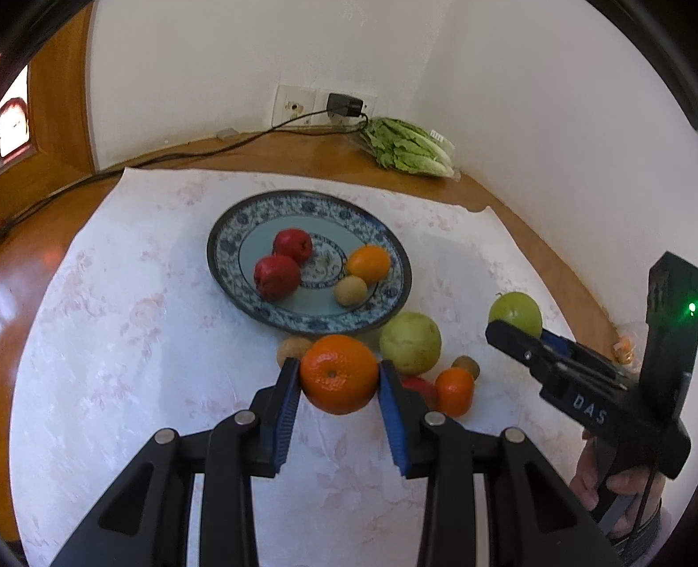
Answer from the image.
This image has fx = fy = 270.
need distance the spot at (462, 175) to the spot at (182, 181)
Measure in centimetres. 59.5
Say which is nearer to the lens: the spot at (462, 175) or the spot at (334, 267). spot at (334, 267)
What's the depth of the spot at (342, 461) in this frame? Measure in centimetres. 13.8
